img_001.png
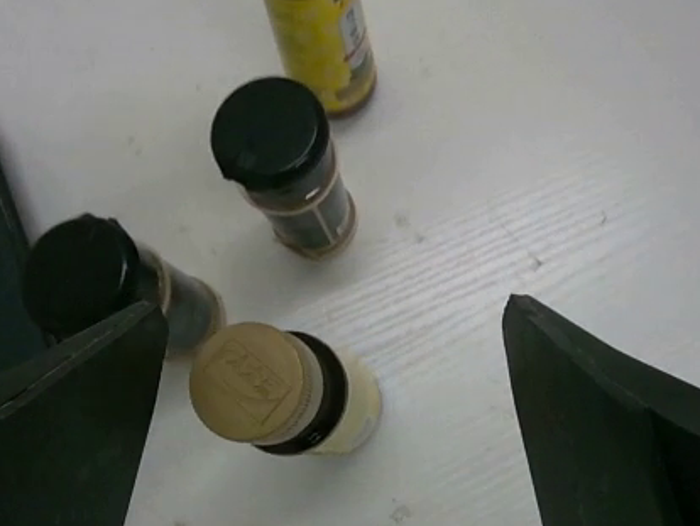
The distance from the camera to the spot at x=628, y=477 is 8 cm.
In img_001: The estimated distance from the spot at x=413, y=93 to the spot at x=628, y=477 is 28 cm.
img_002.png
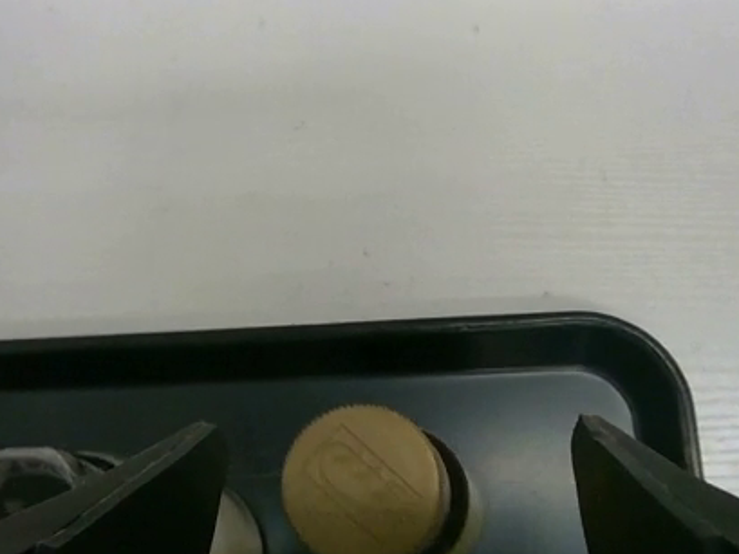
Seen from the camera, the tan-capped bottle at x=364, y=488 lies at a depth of 12 cm.
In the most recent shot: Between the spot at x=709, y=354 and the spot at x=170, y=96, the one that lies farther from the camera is the spot at x=170, y=96.
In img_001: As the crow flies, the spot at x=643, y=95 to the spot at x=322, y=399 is 24 cm.
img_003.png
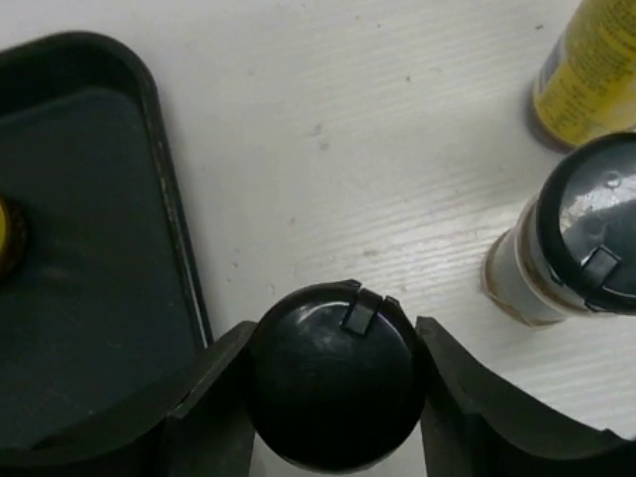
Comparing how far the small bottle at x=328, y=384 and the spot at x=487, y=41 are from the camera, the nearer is the small bottle at x=328, y=384.
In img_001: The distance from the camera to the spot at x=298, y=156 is 22 cm.
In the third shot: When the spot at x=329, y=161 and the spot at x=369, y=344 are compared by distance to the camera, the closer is the spot at x=369, y=344.
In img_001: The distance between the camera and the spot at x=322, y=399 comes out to 18 cm.
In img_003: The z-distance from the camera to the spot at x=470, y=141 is 23 cm.
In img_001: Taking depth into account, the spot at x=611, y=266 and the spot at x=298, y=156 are 17 cm apart.
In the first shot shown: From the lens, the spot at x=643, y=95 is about 32 cm away.
